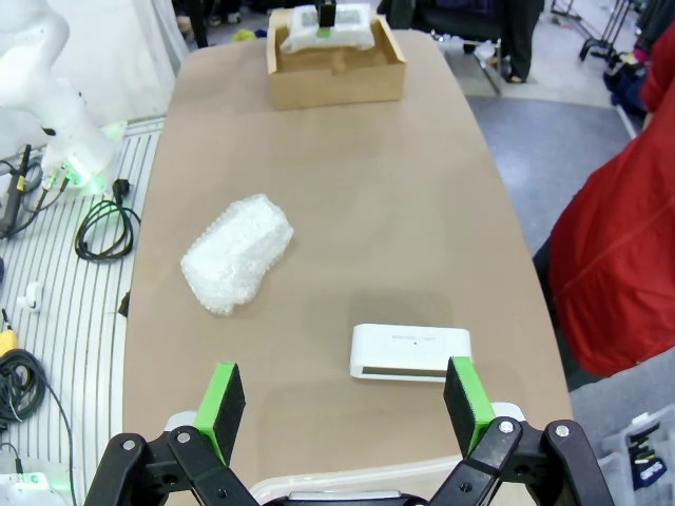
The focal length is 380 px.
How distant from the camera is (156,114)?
1861 mm

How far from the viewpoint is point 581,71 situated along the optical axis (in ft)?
7.855

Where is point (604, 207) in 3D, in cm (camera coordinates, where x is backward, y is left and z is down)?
(-51.2, -42.9, -8.7)

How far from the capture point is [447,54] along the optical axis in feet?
7.654

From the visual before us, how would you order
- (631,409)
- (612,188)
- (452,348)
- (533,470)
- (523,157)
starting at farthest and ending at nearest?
(523,157) → (631,409) → (612,188) → (452,348) → (533,470)

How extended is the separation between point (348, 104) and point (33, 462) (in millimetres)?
916

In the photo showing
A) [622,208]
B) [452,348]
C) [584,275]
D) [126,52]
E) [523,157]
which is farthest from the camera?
[523,157]

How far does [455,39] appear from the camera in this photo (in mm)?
2449

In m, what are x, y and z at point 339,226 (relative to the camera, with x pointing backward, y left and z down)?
(-0.558, -0.001, -0.051)

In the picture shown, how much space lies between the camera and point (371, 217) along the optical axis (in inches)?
22.20

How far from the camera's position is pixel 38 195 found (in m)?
0.763

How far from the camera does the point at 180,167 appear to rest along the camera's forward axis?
0.619m

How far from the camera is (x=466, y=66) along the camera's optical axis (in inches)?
89.45

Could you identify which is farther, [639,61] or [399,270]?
[639,61]

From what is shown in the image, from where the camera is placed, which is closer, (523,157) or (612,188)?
(612,188)

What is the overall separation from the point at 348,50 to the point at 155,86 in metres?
1.411

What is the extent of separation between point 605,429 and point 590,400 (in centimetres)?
15.8

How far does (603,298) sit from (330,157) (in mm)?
507

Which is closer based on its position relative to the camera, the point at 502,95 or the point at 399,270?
the point at 399,270

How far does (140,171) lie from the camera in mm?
786

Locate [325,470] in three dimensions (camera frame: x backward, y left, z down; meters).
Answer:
(-0.406, 0.015, 0.245)

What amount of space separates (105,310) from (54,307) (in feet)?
0.469

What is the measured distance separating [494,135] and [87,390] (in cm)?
215.1
